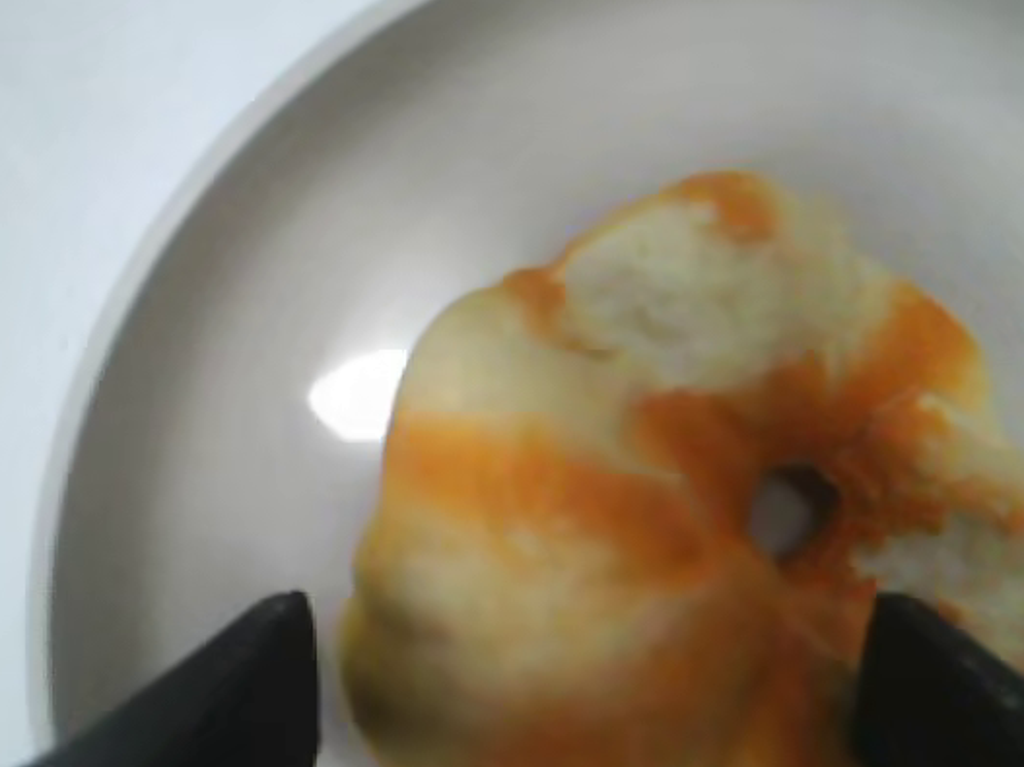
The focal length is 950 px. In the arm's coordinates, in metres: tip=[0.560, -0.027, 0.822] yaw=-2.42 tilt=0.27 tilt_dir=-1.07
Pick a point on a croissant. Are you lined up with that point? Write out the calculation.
Croissant: at (682, 540)
Spot straight below the gripper: (583, 662)
Gap right in the image: about 0.012 m
Gap up in the image: about 0.015 m
Image right, in the arm's axes = (cos(yaw), sin(yaw)) = (cos(-2.42), sin(-2.42)) = (-0.751, -0.661)
Image up, in the arm's axes = (-sin(yaw), cos(yaw)) = (0.661, -0.751)
Move = gap right * image right + gap up * image up = 0.012 * (-0.751, -0.661) + 0.015 * (0.661, -0.751) = (0.001, -0.019) m
Goal = tip + move = (0.560, -0.027) + (0.001, -0.019) = (0.561, -0.046) m
Length of the move = sqrt(0.001^2 + (-0.019)^2) = 0.019 m
Lined up (within 0.02 m)? 0.019 < 0.02, so yes
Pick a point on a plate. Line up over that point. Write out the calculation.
Plate: at (218, 366)
Spot straight below the gripper: (583, 662)
Gap right in the image: about -0.054 m
Gap up in the image: about 0.036 m
Image right, in the arm's axes = (cos(yaw), sin(yaw)) = (cos(-2.42), sin(-2.42)) = (-0.751, -0.661)
Image up, in the arm's axes = (-sin(yaw), cos(yaw)) = (0.661, -0.751)
Move = gap right * image right + gap up * image up = -0.054 * (-0.751, -0.661) + 0.036 * (0.661, -0.751) = (0.064, 0.009) m
Goal = tip + move = (0.560, -0.027) + (0.064, 0.009) = (0.624, -0.018) m
Length of the move = sqrt(0.064^2 + 0.009^2) = 0.065 m
Lined up to begin with (within 0.02 m)? 0.065 >= 0.02, so no
